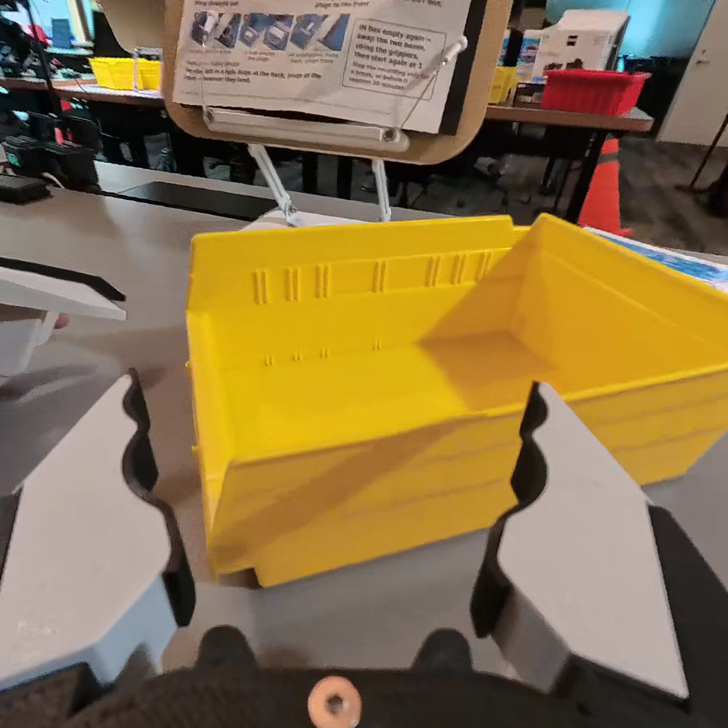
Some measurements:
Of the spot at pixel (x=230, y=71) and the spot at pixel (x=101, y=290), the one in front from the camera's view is the spot at pixel (x=101, y=290).
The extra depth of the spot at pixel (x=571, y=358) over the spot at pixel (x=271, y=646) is 182 mm.
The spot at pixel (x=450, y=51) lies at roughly 406 mm from the camera.
